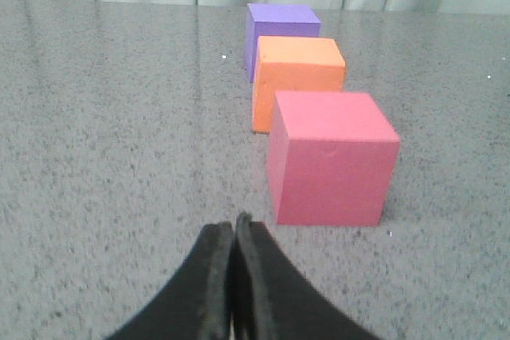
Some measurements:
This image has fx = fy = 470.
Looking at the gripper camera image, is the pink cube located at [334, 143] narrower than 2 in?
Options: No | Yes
No

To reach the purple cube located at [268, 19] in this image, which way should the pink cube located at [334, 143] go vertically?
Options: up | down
up

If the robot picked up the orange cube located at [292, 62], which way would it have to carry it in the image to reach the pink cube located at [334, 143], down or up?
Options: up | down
down

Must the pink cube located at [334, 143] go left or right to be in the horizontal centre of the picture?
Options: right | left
left

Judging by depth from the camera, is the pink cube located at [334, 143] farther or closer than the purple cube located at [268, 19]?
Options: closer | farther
closer

